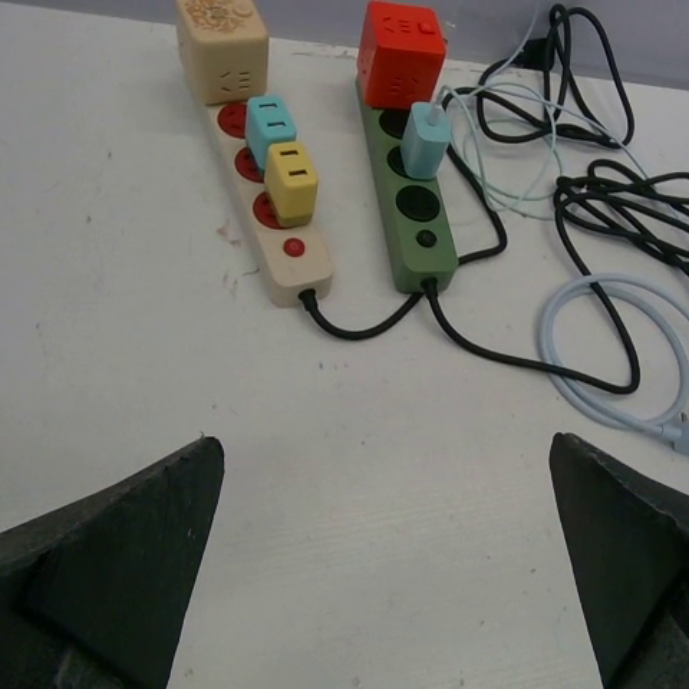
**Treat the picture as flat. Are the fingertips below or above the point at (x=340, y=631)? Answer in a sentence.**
The fingertips appear above the point at (x=340, y=631) in the picture.

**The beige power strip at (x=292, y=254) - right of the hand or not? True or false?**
false

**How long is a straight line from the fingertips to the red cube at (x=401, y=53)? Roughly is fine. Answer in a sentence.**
From the fingertips, the distance to the red cube at (x=401, y=53) comes to 39 cm.

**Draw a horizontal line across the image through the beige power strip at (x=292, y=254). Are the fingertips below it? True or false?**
True.

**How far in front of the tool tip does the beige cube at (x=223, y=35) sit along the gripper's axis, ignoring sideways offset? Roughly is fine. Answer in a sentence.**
The axial distance from the jaws to the beige cube at (x=223, y=35) is 35 cm.

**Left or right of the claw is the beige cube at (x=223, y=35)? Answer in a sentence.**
To bring the tool in line with the beige cube at (x=223, y=35), nudge it left.

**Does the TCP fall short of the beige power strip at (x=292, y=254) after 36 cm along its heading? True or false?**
false

